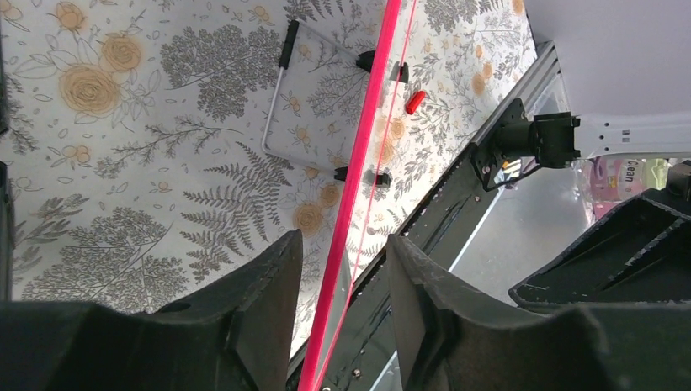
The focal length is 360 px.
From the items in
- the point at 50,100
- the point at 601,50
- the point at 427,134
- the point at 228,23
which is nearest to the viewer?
the point at 50,100

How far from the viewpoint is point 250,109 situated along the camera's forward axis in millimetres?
374

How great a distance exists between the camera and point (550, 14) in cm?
76.8

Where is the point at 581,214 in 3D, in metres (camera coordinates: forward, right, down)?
(0.962, 0.638, 0.053)

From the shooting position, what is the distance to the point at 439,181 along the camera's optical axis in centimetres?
59.1

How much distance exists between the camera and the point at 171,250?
33.4 cm

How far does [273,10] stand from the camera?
38.5 centimetres

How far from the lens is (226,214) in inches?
14.37

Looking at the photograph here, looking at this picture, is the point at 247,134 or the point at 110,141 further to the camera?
the point at 247,134

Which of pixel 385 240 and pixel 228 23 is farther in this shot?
pixel 385 240

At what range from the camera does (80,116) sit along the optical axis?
0.945 ft

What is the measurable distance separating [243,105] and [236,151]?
4.8 centimetres

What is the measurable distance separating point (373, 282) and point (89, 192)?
34.1cm

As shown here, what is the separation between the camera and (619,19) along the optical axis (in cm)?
70.2

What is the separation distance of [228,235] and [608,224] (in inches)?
12.39

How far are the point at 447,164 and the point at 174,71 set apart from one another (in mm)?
415

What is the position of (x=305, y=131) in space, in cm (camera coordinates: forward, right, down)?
(41.7, -4.5, -7.3)

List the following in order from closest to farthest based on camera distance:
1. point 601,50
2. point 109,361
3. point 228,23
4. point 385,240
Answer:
1. point 109,361
2. point 228,23
3. point 385,240
4. point 601,50

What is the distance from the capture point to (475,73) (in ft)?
2.040

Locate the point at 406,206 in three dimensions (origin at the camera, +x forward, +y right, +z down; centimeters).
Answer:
(53.0, 8.9, 1.6)

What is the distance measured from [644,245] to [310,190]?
0.317m

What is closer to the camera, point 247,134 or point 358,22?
point 247,134

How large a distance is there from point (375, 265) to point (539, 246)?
0.502 m
